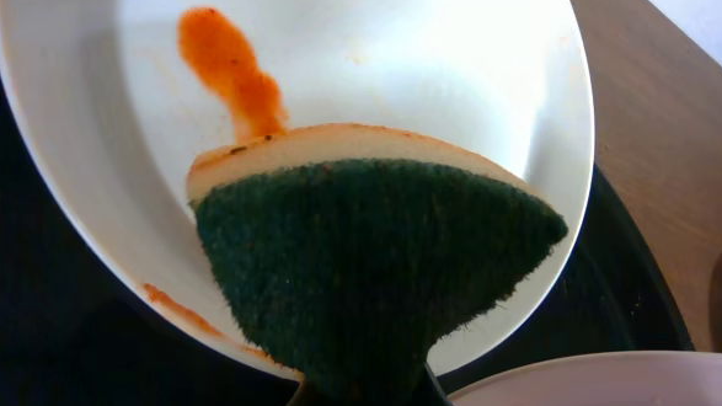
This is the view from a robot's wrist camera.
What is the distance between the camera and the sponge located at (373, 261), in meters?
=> 0.055
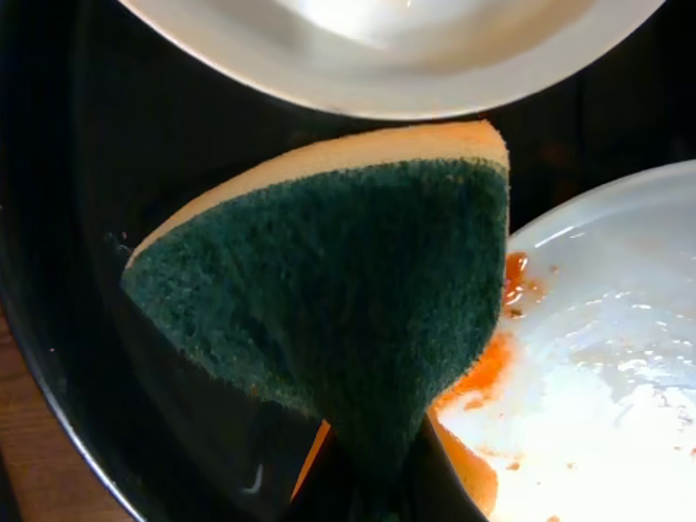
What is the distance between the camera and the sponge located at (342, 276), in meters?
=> 0.069
